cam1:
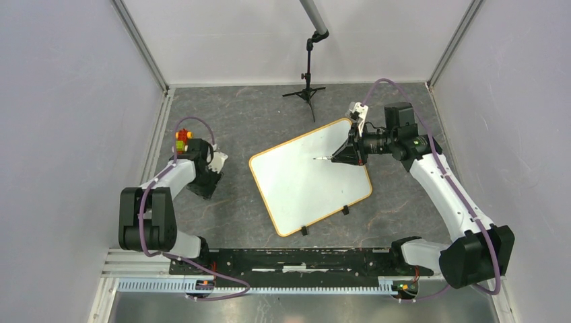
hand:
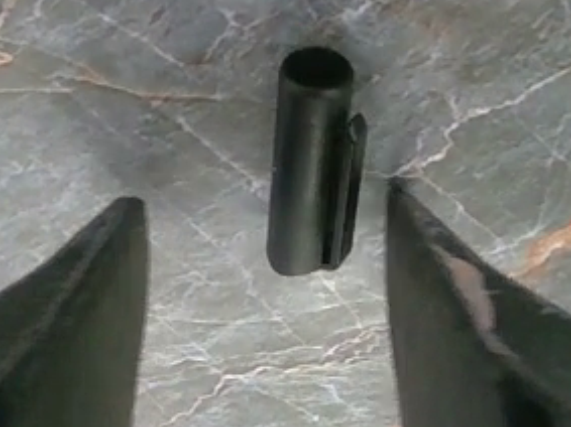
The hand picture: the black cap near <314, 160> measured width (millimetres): 14
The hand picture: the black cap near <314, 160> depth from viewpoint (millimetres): 136
